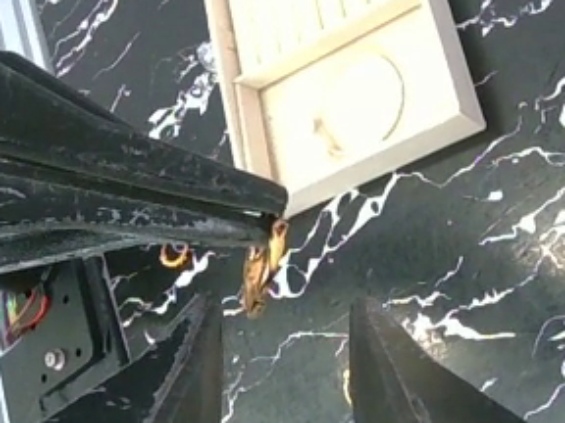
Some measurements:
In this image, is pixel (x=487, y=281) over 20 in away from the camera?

Nope.

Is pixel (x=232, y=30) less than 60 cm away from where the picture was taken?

Yep.

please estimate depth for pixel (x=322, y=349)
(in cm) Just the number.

40

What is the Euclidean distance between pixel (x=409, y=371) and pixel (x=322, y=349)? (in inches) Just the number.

12

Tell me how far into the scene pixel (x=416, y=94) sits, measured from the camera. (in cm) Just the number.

39

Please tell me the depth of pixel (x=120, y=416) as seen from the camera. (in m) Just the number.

0.09

